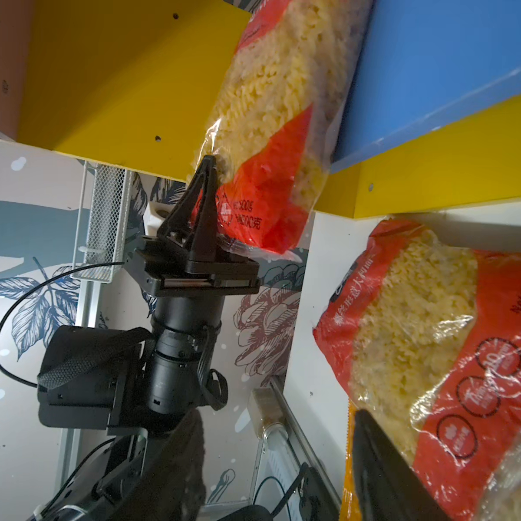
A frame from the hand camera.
Prompt: If you read the photo like a line of English text, does the blue board at pixel (451, 57) come after or before the middle?
Response: After

Prompt: Scanning this image right to left, as in Arabic, would you reach the blue board at pixel (451, 57) before or after the centre?
Response: Before

